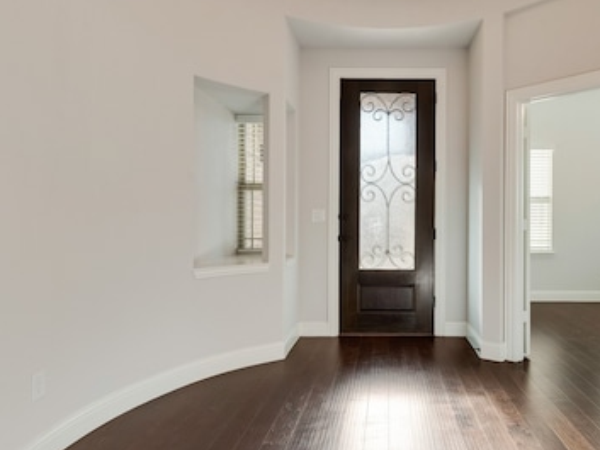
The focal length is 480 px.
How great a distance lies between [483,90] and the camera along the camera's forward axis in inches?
143

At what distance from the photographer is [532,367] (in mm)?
3428

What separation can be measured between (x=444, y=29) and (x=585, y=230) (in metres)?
4.01

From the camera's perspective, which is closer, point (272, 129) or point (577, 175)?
point (272, 129)

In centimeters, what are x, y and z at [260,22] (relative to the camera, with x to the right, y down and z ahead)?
(-27, -151, 374)

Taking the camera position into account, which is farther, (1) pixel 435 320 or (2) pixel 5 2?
(1) pixel 435 320

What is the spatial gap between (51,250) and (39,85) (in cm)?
74

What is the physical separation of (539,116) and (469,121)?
282 cm

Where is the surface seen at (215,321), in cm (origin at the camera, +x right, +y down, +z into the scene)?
(-56, 68, 357)

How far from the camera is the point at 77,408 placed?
2710 mm

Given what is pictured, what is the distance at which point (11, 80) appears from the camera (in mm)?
2253

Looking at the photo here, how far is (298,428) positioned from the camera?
105 inches

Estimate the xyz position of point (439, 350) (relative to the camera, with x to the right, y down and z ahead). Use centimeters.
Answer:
(118, 106, 395)

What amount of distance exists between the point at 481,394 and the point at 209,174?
2676 mm

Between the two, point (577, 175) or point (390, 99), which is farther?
point (577, 175)

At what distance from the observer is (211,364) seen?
3.55 meters

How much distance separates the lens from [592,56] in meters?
2.93

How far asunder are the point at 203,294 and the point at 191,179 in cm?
79

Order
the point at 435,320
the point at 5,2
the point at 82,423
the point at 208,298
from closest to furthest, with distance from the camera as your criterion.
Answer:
the point at 5,2, the point at 82,423, the point at 208,298, the point at 435,320

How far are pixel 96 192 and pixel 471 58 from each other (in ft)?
10.4

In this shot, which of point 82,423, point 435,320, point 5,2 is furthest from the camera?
point 435,320

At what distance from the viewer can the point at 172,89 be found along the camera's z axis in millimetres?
3257

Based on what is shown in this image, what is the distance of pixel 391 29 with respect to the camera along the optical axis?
393cm
